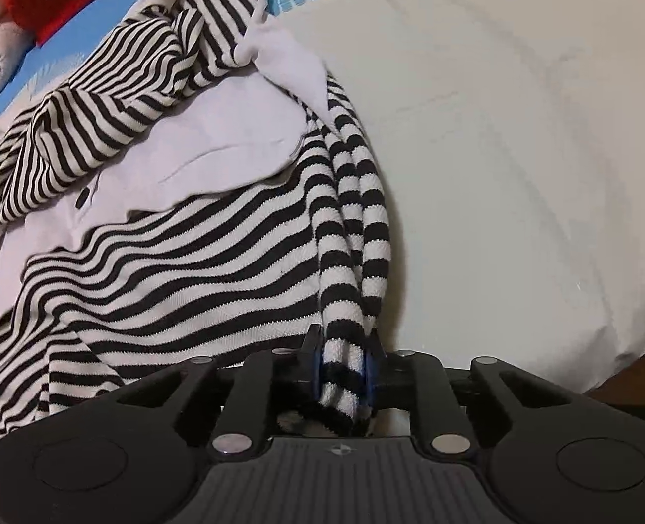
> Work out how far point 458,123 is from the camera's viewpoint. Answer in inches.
Around 8.1 in.
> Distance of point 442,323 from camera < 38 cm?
Yes.
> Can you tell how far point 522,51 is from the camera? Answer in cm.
Around 21.3 cm.
